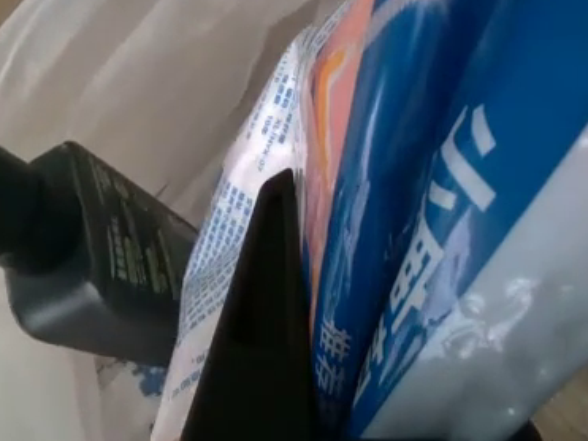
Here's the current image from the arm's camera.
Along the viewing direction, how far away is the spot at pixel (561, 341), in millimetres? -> 64 mm.
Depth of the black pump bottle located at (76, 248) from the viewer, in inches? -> Approximately 6.3 in.
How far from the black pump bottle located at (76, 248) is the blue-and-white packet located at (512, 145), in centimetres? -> They're about 14.0 cm apart.
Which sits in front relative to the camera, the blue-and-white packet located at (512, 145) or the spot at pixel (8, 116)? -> The blue-and-white packet located at (512, 145) is the nearer one.
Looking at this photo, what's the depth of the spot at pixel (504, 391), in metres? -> It's 0.067 m away.
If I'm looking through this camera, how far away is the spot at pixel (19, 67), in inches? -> About 9.3 in.
